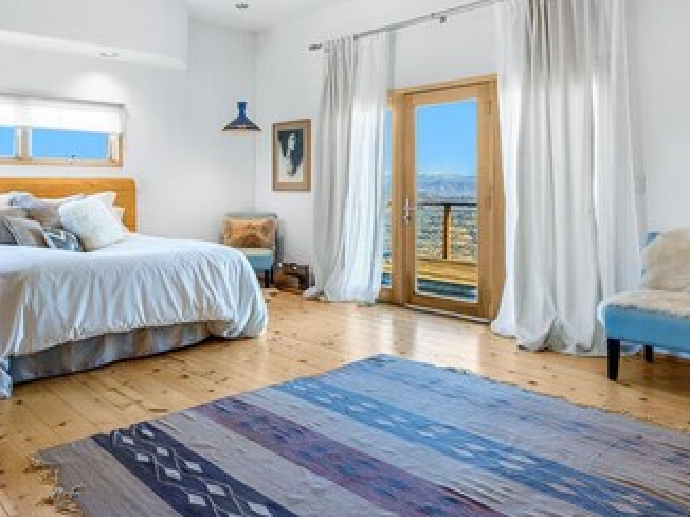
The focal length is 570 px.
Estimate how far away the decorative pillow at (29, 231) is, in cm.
430.1
